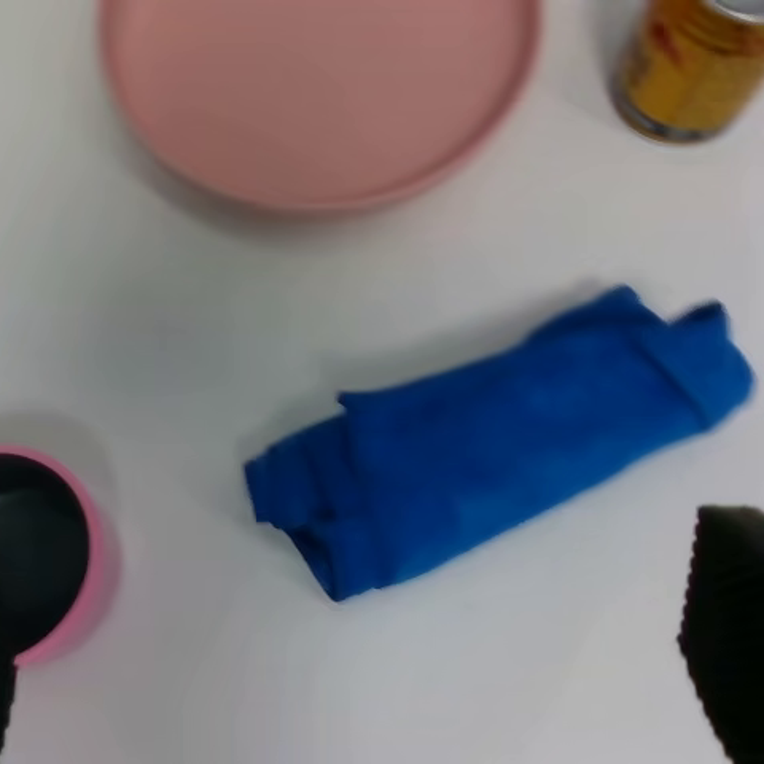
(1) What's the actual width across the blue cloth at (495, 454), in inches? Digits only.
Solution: 2.6
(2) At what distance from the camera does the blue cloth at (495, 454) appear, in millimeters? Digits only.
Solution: 365
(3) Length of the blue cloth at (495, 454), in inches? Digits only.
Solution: 7.4
